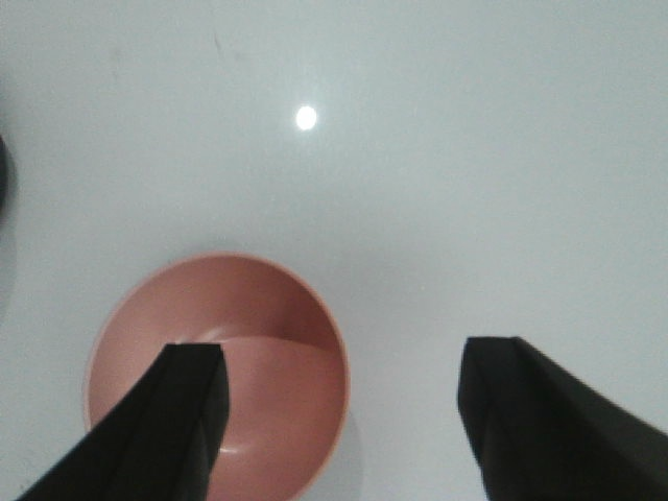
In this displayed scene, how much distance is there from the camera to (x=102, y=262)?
33.9cm

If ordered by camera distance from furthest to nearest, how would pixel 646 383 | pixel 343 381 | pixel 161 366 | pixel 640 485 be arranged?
pixel 646 383, pixel 343 381, pixel 161 366, pixel 640 485

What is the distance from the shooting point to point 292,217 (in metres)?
0.345

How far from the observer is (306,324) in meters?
0.284

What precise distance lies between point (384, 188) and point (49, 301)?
23.0 cm

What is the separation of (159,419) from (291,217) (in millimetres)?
265

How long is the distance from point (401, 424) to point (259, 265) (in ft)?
0.418

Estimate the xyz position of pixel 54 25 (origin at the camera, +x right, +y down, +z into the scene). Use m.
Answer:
(-0.210, -0.162, 0.394)

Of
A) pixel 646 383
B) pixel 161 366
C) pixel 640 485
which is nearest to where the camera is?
pixel 640 485

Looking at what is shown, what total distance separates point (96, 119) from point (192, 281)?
168 mm

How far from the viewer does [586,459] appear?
80 millimetres

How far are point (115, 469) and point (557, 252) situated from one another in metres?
0.317

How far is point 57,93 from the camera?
0.378m

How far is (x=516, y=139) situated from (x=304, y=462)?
25.1cm

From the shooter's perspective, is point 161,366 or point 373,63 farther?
point 373,63

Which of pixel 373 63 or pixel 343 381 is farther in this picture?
pixel 373 63

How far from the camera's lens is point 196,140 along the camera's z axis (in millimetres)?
364

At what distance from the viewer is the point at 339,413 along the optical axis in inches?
10.12

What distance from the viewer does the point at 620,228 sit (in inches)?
13.29

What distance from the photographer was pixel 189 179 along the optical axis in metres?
0.355

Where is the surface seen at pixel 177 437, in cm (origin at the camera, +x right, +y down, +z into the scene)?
(-2.3, 3.0, 7.9)

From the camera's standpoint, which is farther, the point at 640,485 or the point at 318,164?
the point at 318,164

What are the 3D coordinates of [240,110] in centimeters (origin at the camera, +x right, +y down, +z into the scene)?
(-6.5, -9.2, 37.1)
